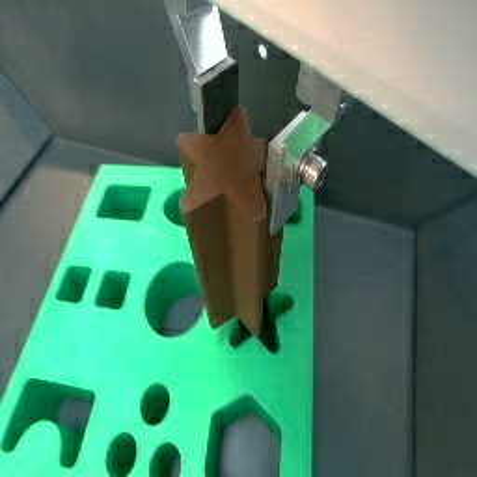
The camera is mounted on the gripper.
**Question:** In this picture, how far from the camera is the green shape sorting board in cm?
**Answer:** Approximately 21.7 centimeters.

